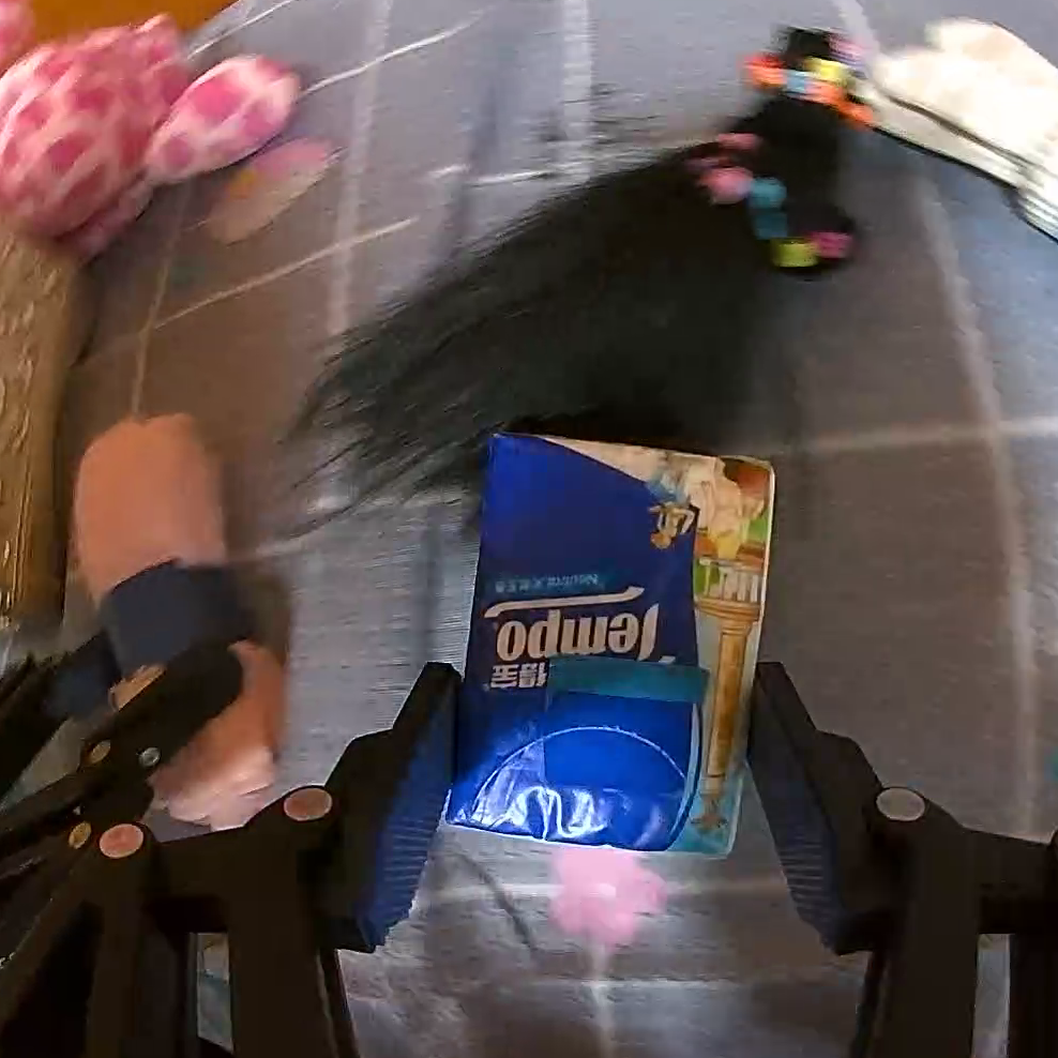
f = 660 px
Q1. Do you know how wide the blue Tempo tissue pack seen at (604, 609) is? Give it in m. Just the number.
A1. 0.050

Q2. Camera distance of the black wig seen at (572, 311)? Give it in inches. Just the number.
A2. 5.8

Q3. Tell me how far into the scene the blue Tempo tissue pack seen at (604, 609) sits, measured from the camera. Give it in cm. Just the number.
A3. 11.0

